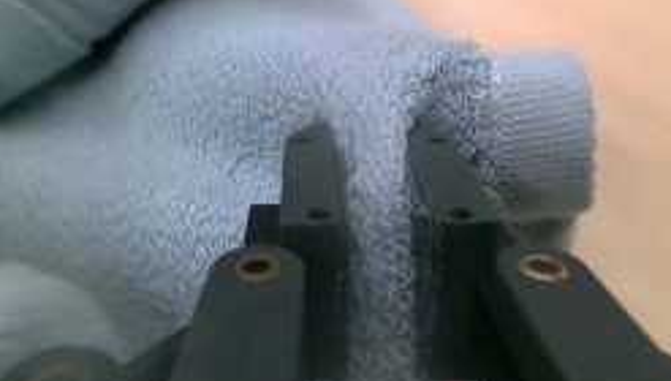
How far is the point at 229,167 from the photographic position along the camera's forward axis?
124 millimetres

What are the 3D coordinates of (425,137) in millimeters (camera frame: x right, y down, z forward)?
(16, -10, 106)

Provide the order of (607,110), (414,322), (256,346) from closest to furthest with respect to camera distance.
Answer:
(256,346) → (414,322) → (607,110)

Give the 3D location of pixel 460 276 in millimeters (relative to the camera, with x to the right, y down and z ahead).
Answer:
(16, 11, 80)

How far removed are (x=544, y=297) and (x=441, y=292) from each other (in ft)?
0.053

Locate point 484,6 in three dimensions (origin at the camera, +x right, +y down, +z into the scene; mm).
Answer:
(56, -69, 218)

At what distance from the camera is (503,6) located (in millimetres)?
216

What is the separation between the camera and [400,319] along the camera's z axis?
3.58 inches

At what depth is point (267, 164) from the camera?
12.2 cm

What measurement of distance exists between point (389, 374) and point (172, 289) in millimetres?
44

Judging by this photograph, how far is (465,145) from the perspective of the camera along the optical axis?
0.383 ft

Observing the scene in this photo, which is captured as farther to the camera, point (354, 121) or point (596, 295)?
point (354, 121)

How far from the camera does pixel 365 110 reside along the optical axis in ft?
0.363

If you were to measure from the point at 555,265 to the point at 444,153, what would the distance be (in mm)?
28

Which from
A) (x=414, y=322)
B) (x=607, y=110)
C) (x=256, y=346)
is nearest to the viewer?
(x=256, y=346)

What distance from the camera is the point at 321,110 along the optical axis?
0.119 m

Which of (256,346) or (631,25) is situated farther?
(631,25)

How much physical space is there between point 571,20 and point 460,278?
0.161 meters

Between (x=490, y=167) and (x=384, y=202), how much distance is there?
0.034 metres

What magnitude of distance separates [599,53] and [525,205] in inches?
3.90

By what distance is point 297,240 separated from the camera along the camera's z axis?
0.078 metres

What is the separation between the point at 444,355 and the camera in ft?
0.274

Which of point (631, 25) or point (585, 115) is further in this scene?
point (631, 25)
